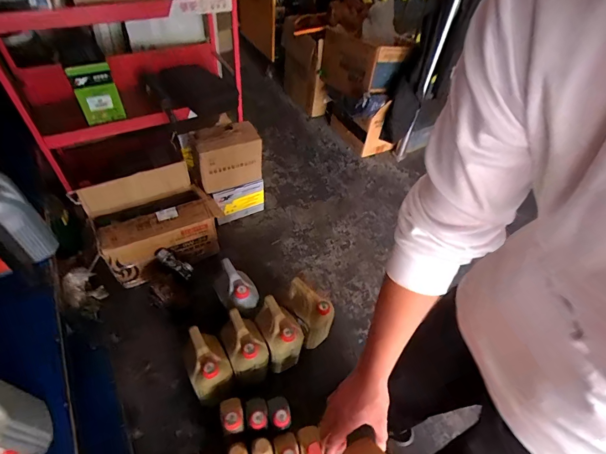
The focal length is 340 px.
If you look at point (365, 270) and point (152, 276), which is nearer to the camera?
point (152, 276)

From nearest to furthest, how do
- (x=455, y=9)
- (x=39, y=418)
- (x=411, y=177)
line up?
(x=39, y=418)
(x=455, y=9)
(x=411, y=177)

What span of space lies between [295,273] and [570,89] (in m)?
1.42

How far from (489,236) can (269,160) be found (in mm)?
1764

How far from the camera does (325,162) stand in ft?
6.91

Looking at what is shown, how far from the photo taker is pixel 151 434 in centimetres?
108.6

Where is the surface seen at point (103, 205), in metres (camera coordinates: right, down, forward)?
(-0.806, -0.087, 1.370)

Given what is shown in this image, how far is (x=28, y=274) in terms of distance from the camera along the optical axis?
889mm

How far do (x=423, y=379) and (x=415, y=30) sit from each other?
2264mm

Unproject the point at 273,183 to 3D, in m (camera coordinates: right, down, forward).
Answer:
(-0.171, -0.252, 1.945)

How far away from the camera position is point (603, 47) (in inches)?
7.19

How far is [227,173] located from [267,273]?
1.623 feet

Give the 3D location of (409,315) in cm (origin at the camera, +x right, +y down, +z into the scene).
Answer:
(15.6, 13.0, 49.8)

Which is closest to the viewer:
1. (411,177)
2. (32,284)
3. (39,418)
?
(39,418)

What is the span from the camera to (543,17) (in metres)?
0.20

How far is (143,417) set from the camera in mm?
1113

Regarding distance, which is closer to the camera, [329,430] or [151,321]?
[329,430]

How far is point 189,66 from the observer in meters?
1.64

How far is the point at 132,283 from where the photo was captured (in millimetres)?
1414

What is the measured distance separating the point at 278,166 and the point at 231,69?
59.6cm

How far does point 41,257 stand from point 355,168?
1.62m

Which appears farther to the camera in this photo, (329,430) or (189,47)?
(189,47)

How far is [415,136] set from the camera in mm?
2131
